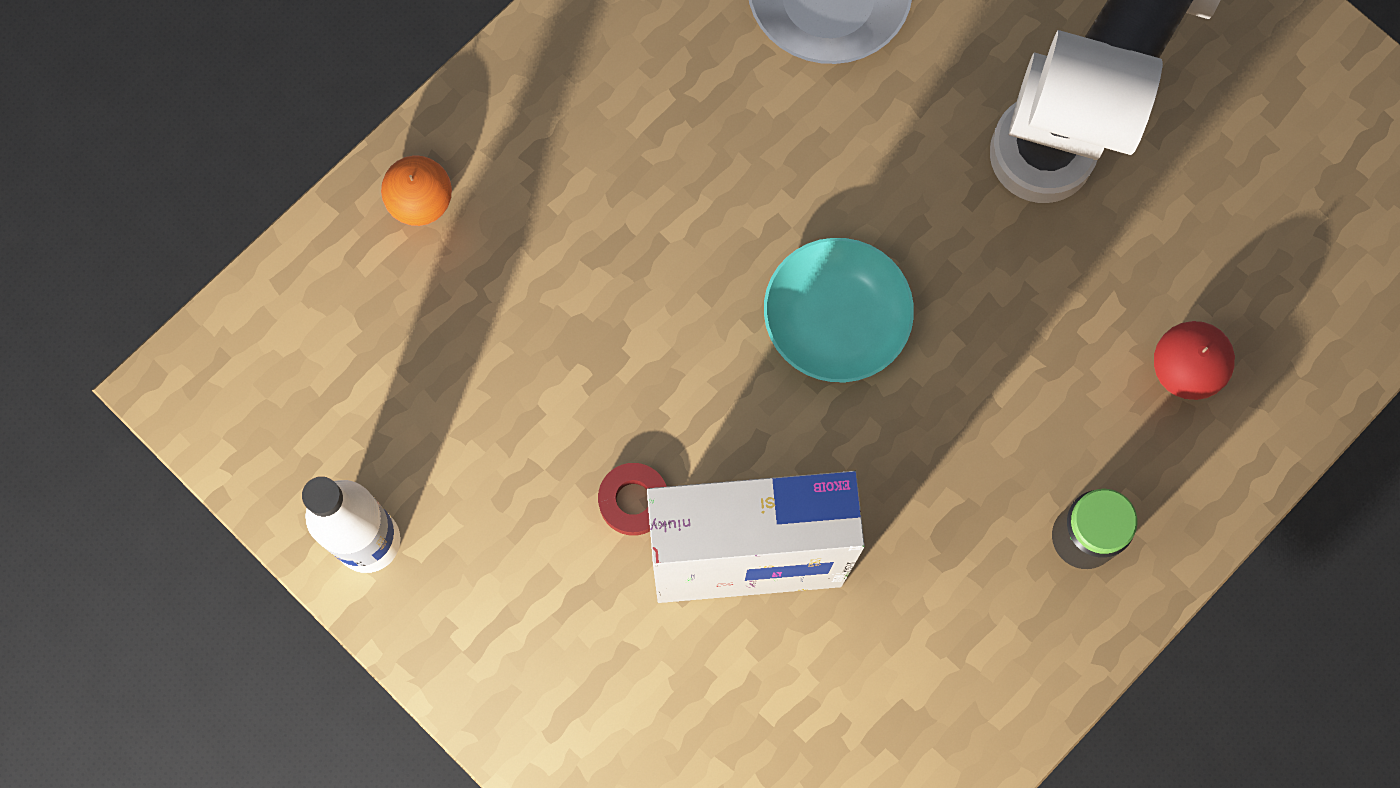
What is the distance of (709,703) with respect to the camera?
5.667ft

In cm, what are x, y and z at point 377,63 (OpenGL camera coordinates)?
(-43.4, 44.5, -258.6)

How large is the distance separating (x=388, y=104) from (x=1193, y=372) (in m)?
1.257

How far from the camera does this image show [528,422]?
1.786 meters

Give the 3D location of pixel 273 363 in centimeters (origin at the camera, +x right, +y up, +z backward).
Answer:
(-39.9, 2.9, -179.8)

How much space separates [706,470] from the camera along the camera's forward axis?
1777 millimetres

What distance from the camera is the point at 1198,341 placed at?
68.48 inches

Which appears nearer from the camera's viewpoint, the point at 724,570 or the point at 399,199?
the point at 724,570

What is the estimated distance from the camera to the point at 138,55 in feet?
8.487

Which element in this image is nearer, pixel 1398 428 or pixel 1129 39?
pixel 1129 39

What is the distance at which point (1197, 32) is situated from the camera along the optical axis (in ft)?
6.168

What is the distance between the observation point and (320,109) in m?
2.570

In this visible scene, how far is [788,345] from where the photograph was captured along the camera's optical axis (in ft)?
5.869

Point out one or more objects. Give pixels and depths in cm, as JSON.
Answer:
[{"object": "bowl", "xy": [838, 310], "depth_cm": 180.9}, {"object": "bottle", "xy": [350, 524], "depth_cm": 159.3}]

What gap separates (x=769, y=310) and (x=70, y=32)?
128.7cm

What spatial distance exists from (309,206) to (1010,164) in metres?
0.667

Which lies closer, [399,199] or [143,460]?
[399,199]

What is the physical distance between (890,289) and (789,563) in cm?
34.7
